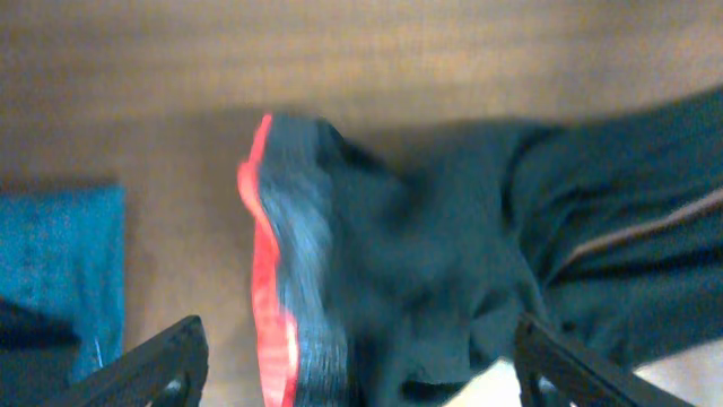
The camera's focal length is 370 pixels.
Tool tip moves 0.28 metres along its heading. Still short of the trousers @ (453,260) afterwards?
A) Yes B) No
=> B
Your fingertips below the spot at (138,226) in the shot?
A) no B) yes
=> B
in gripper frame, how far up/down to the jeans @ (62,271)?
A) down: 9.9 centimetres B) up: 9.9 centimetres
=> A
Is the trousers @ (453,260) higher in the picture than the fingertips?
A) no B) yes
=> B
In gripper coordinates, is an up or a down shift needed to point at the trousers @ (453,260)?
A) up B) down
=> B
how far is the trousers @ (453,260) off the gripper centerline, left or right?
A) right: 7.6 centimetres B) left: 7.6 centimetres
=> A
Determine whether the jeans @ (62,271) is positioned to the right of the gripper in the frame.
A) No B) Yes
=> A
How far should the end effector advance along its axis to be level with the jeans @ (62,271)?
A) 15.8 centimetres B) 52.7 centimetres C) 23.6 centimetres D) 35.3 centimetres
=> A
